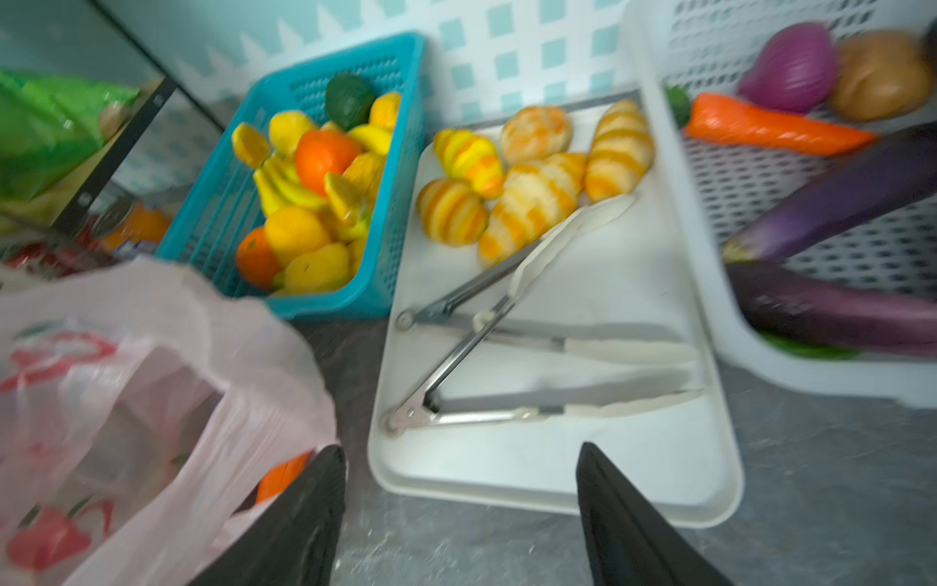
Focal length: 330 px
When adding a border on one side to centre the eggplant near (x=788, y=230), which side gets the border, left or right? Right.
To tow the eggplant further from the centre of the photo, which side of it should the rope be tied to, right or left? Right.
